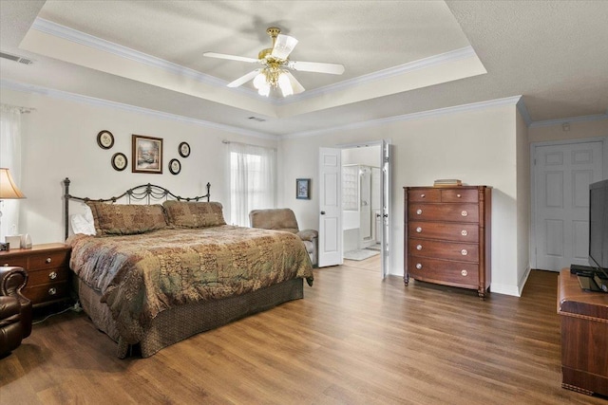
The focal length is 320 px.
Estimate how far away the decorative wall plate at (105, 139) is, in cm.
430.5
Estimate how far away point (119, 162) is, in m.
4.453
